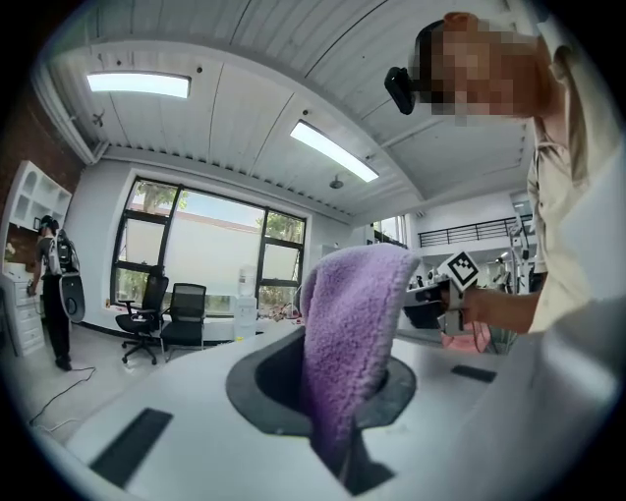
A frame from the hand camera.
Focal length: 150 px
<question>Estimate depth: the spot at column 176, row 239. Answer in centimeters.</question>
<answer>About 202 cm.</answer>
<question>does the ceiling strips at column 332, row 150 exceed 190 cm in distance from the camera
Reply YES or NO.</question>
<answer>NO.</answer>
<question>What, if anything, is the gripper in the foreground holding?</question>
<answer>It appears to be holding a fuzzy purple cloth.</answer>
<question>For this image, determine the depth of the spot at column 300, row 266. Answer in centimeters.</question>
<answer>About 330 cm.</answer>
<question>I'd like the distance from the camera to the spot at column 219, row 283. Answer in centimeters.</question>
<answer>About 239 cm.</answer>
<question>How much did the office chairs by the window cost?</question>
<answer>Can't tell from the photo.</answer>
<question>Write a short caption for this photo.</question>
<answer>Fisheye view of a bright workspace</answer>
